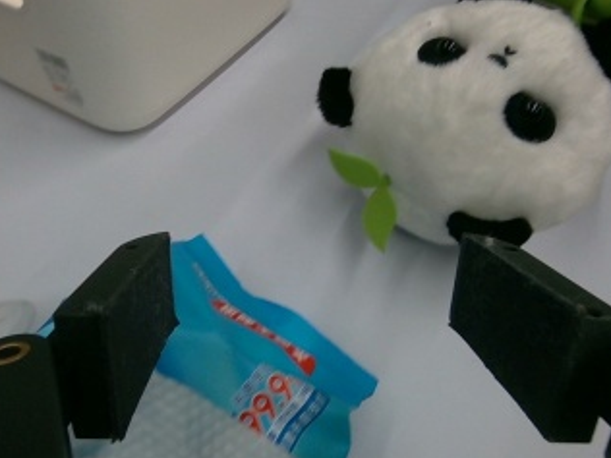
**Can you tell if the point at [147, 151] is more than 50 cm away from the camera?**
no

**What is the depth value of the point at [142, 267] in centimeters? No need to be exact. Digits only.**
8

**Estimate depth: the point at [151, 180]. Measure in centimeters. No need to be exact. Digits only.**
27

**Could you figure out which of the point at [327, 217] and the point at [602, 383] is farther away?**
point at [327, 217]

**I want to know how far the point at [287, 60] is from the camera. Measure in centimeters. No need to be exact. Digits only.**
36

